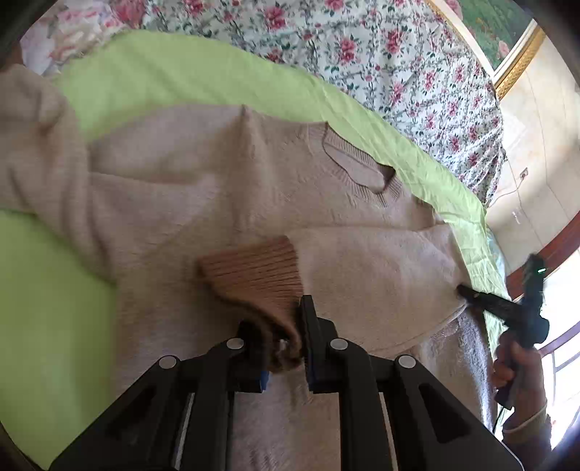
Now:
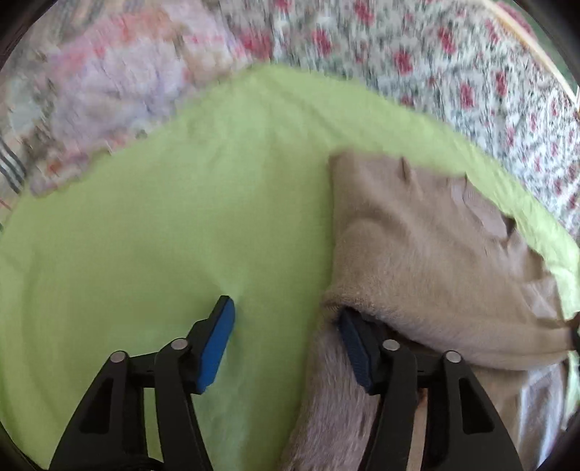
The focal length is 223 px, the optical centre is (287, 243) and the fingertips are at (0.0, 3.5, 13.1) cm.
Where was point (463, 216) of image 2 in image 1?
[321, 165]
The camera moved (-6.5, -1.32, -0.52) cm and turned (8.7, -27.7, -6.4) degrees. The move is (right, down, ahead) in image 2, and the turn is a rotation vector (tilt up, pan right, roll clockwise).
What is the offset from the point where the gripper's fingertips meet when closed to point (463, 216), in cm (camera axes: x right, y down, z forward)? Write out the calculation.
In image 1: (321, 165)
Lens distortion: too large to triangulate
Depth by eye ≈ 20.3 cm
Right of the camera ≈ 20.9 cm
Down from the camera ≈ -3.2 cm
Offset = (right, down, depth) - fingertips = (20.9, -3.2, 20.3) - (0.0, 3.5, 13.1) = (20.9, -6.7, 7.2) cm
Is that point where the fingertips would close? no
